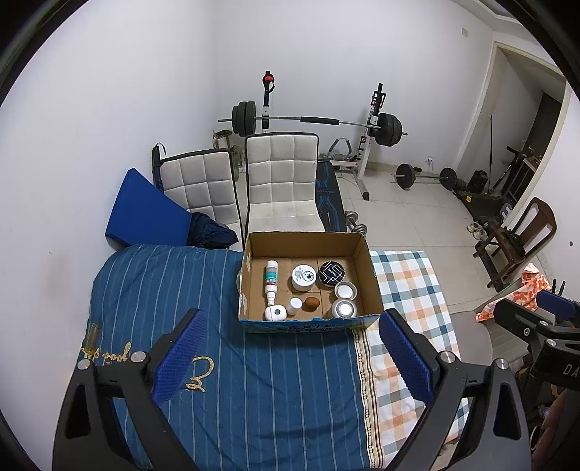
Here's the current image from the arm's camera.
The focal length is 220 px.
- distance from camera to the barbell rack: 66 inches
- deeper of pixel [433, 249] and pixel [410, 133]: pixel [410, 133]
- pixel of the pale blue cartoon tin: not found
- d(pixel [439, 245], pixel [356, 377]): 72 inches
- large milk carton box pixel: not in the image
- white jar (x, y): [303, 277]
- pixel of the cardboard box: [373, 279]
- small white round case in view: yes
